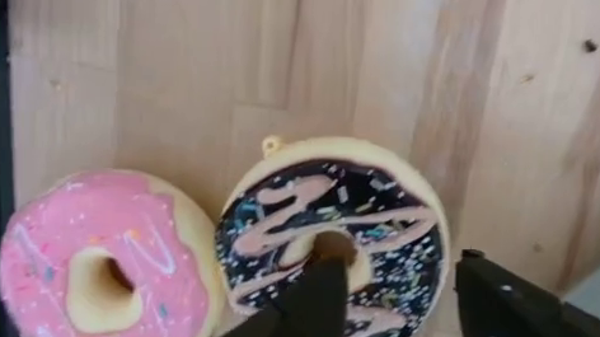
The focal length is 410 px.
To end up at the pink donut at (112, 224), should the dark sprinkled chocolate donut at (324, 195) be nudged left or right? left
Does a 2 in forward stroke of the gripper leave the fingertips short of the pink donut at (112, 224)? no
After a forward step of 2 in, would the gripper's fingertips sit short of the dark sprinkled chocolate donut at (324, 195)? no
